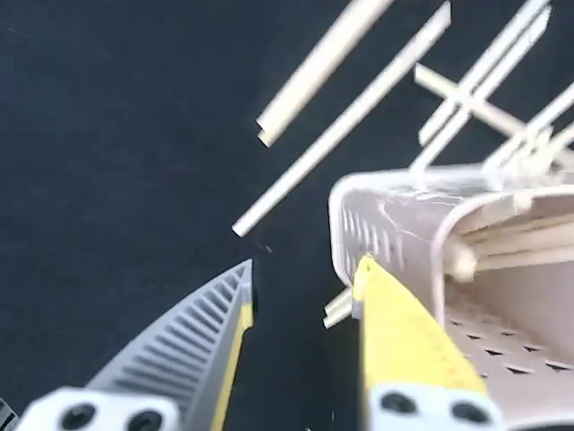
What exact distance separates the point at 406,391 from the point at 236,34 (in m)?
0.241

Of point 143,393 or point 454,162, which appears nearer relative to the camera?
point 143,393

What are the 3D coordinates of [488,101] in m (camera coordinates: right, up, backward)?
(0.145, 0.074, -0.282)

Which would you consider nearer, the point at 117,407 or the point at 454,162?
the point at 117,407

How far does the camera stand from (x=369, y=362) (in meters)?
0.087

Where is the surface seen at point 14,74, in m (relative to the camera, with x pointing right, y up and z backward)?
(-0.163, 0.085, -0.254)

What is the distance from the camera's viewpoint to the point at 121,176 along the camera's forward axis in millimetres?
267

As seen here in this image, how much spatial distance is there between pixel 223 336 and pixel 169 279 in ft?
0.607

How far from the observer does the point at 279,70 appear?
267mm

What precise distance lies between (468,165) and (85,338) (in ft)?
0.944

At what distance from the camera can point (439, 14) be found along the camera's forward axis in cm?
27.2

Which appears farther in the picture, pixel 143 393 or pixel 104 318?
pixel 104 318

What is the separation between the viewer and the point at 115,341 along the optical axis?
278 millimetres

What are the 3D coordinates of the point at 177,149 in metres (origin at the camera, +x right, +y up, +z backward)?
(-0.066, 0.040, -0.268)

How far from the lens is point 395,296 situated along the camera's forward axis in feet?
0.390

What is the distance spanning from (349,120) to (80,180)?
0.594 feet

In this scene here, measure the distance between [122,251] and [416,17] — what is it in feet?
0.817

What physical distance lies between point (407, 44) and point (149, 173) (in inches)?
7.53

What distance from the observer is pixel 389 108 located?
277mm

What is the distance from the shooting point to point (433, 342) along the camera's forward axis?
0.095m

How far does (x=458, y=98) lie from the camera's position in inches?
11.00
